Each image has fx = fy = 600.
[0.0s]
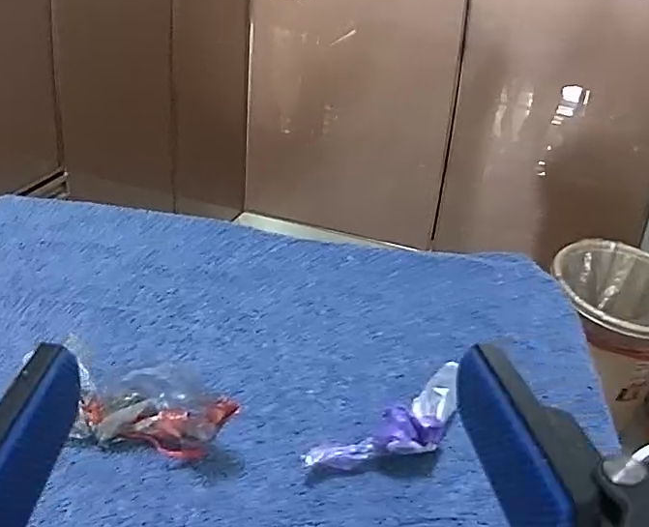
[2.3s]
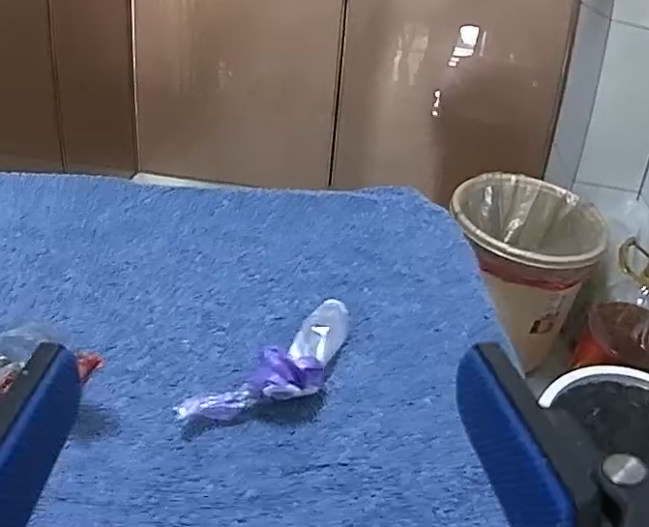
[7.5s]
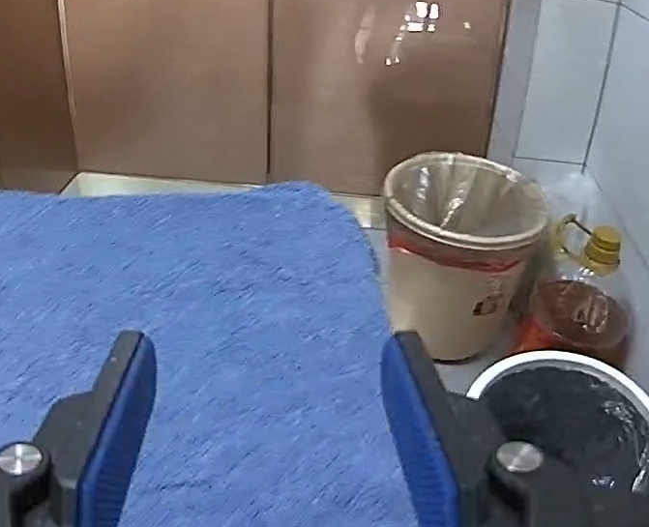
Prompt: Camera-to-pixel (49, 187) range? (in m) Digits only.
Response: 1.156

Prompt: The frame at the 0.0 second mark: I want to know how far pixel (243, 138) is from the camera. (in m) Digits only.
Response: 1.304

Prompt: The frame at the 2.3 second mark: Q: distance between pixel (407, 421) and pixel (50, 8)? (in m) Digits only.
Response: 0.860

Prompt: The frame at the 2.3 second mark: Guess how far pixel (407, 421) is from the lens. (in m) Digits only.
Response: 0.331

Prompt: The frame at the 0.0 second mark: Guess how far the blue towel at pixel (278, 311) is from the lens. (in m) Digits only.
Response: 0.462

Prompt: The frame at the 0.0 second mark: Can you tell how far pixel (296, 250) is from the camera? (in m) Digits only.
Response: 0.534

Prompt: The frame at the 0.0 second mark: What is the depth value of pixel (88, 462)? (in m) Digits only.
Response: 0.317

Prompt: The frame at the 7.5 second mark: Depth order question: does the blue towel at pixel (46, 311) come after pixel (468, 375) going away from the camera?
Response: No

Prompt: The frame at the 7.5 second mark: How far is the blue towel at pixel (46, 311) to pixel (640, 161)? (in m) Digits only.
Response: 0.796

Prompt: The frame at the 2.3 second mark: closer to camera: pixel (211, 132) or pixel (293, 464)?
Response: pixel (293, 464)

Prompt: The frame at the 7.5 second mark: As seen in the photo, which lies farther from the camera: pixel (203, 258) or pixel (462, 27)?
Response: pixel (462, 27)

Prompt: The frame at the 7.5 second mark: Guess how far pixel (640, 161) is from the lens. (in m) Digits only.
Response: 0.786

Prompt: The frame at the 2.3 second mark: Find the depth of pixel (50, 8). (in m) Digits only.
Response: 0.829

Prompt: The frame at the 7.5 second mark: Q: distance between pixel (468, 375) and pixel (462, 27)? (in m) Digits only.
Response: 0.637

